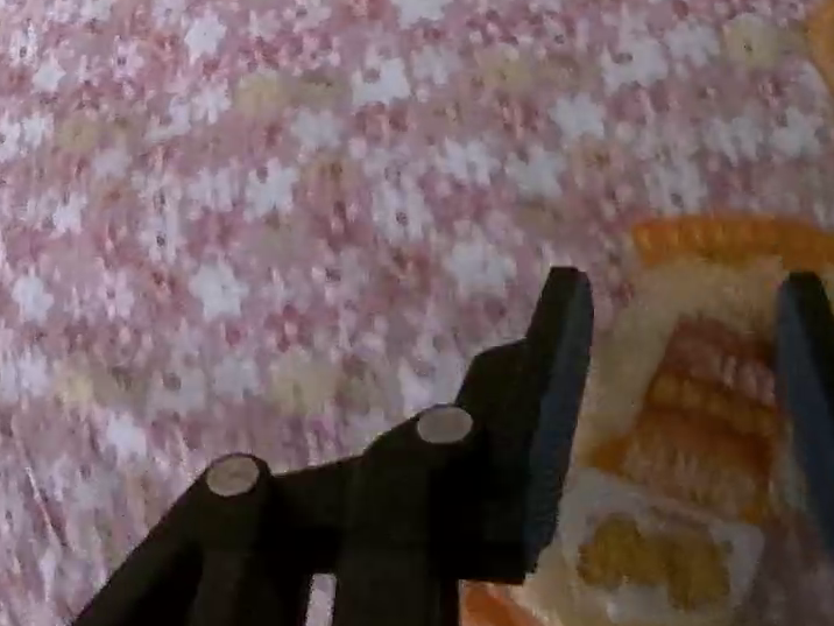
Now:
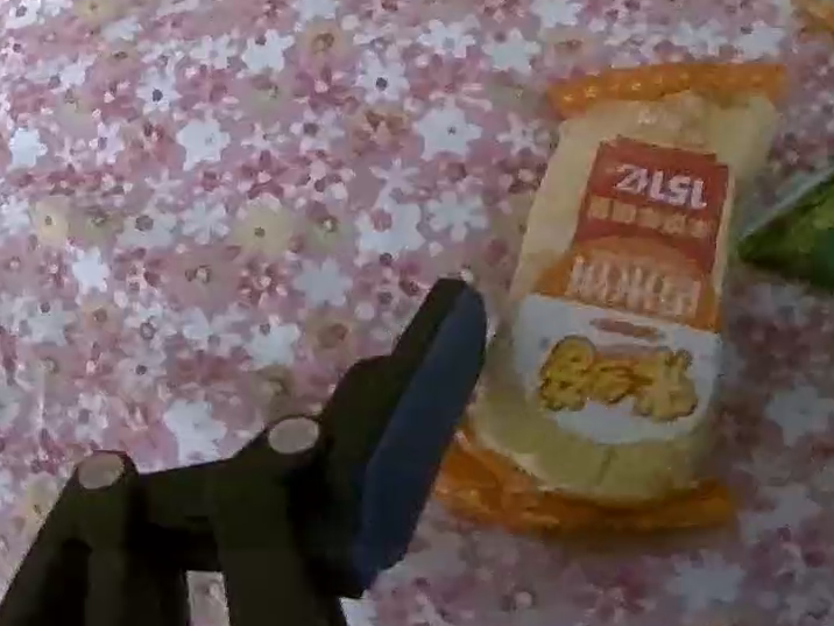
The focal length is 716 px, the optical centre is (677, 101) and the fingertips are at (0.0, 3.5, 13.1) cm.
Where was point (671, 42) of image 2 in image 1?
[706, 146]
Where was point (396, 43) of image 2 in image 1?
[411, 168]
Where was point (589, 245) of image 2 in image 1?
[652, 426]
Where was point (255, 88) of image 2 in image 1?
[266, 229]
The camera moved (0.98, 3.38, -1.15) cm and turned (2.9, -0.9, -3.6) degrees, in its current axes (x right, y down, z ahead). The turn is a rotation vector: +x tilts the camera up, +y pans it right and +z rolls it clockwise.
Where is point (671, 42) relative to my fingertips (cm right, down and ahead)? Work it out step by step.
In image 1: (706, 146)
Lens distortion: small
Without the rotation = (706, 146) rotated by (-2.9, 0.9, 3.6) degrees = (713, 185)
Parallax in y = 185 − 42 = 143 px
Pixels from centre = 185 − 101 = 84 px
Depth = (focal length × move down − pixels from centre × move ahead) / parallax = (716 × 3.38 − 84 × (-1.15)) / 143 = (2420.08 − (-96.6)) / 143 = 2516.68 / 143 = 17.6 cm
Right of the camera = (x − centre x) × depth / focal length = (671 − 677) × 17.6 / 716 = -0.1 cm
Down from the camera = (y − centre y) × depth / focal length = (42 − 101) × 17.6 / 716 = -1.5 cm
From the fingertips = (right, down, depth) − fingertips = (-0.1, -1.5, 17.6) − (0.0, 3.5, 13.1) = (-0.1, -5.0, 4.5) cm
Between the fingers? no
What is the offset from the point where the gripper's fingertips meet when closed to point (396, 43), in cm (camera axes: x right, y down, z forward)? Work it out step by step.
In image 1: (411, 168)
Lens distortion: small
Without the rotation = (411, 168) rotated by (-2.9, 0.9, 3.6) degrees = (418, 188)
Parallax in y = 188 − 43 = 145 px
Pixels from centre = 188 − 101 = 87 px
Depth = (focal length × move down − pixels from centre × move ahead) / parallax = (716 × 3.38 − 87 × (-1.15)) / 145 = (2420.08 − (-100.05)) / 145 = 2520.13 / 145 = 17.4 cm
Right of the camera ≈ -7.2 cm
Down from the camera ≈ -1.5 cm
From the fingertips = (right, down, depth) − fingertips = (-7.2, -1.5, 17.4) − (0.0, 3.5, 13.1) = (-7.2, -5.0, 4.3) cm
Between the fingers? no
